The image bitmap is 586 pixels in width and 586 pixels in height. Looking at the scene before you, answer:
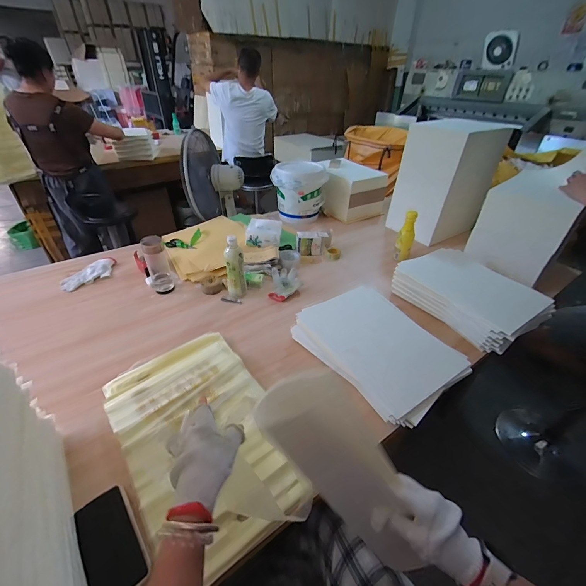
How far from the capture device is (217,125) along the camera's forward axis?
2.381 m

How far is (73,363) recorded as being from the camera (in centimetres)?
76.1

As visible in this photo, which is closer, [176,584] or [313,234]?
[176,584]

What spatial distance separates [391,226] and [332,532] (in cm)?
125.3

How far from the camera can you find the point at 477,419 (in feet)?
5.328

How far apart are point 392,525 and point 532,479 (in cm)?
144.7

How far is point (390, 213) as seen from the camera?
1463mm

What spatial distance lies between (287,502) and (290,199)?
3.896 feet

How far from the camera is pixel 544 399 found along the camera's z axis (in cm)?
138.6

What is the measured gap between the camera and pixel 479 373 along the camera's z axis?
151.8 cm

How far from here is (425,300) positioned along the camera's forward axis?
0.952 meters

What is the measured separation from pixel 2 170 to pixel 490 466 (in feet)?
10.272

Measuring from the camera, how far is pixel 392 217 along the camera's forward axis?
4.750ft

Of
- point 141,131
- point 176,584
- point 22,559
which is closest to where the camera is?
point 176,584

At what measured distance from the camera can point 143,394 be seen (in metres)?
0.680

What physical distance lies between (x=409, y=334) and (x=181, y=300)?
28.39 inches

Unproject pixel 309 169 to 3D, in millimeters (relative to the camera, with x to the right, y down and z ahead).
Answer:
(74, -556, 1329)

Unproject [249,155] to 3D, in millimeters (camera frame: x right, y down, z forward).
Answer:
(-343, -1088, 2331)

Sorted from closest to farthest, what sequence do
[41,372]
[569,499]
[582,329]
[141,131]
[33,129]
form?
1. [41,372]
2. [582,329]
3. [569,499]
4. [33,129]
5. [141,131]

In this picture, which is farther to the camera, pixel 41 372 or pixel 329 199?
pixel 329 199

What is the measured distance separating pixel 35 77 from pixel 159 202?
3.470ft

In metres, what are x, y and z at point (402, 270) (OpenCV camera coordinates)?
(0.369, -0.076, 0.990)
